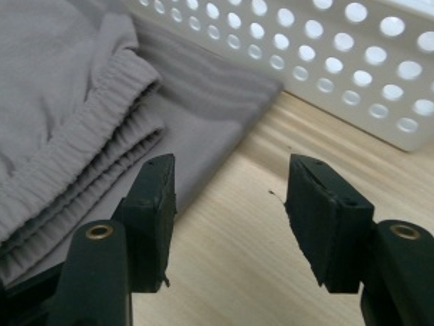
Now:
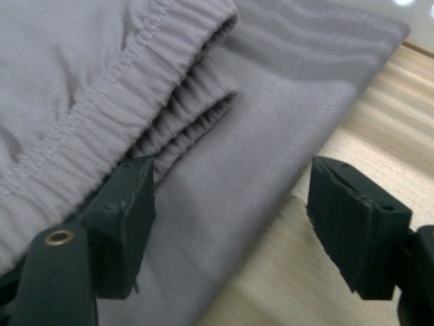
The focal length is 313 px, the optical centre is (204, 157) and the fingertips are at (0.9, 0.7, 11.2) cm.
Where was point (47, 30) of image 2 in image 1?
[35, 85]
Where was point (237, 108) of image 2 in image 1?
[165, 139]
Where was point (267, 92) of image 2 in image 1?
[186, 128]
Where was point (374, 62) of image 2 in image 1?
[256, 108]
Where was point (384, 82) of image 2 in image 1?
[270, 119]
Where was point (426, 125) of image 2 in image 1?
[295, 150]
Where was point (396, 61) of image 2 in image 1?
[280, 104]
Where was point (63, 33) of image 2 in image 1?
[47, 87]
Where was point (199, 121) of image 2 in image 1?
[137, 148]
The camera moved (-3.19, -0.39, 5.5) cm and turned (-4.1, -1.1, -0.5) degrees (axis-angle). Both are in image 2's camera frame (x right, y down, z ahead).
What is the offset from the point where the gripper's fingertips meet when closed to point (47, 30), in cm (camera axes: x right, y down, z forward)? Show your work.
In image 1: (35, 85)
Lens distortion: small
With the camera's turn undone = (35, 85) rotated by (4.1, 1.1, 0.5) degrees = (40, 60)
Disparity in y = 60 - 30 = 30 px
Pixels from centre = 60 - 157 = -97 px
Depth = (focal length · move down - pixels from centre · move ahead) / disparity = (313 · (-0.39) - (-97) · 5.5) / 30 = (-122.07 - (-533.5)) / 30 = 411.43 / 30 = 13.7 cm
Right of the camera = (x - centre x) · depth / focal length = (47 - 204) · 13.7 / 313 = -6.9 cm
Down from the camera = (y - centre y) · depth / focal length = (30 - 157) · 13.7 / 313 = -5.6 cm
From the fingertips = (right, down, depth) - fingertips = (-6.9, -5.6, 13.7) - (0.9, 0.7, 11.2) = (-7.8, -6.3, 2.5) cm
Would closing now pinch that exact spot? no
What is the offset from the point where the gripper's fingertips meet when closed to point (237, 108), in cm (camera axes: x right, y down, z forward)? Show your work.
In image 1: (165, 139)
Lens distortion: small
With the camera's turn undone = (165, 139) rotated by (4.1, 1.1, 0.5) degrees = (171, 116)
Disparity in x = 171 - 237 = -66 px
Pixels from centre = 171 - 204 = -33 px
Depth = (focal length · move right - pixels from centre · move ahead) / disparity = (313 · (-3.19) - (-33) · 5.5) / (-66) = (-998.47 - (-181.5)) / (-66) = -816.97 / (-66) = 12.4 cm
Right of the camera = (x - centre x) · depth / focal length = (237 - 204) · 12.4 / 313 = 1.3 cm
Down from the camera = (y - centre y) · depth / focal length = (108 - 157) · 12.4 / 313 = -1.9 cm
From the fingertips = (right, down, depth) - fingertips = (1.3, -1.9, 12.4) - (0.9, 0.7, 11.2) = (0.4, -2.6, 1.2) cm
Would closing now pinch that exact spot? no
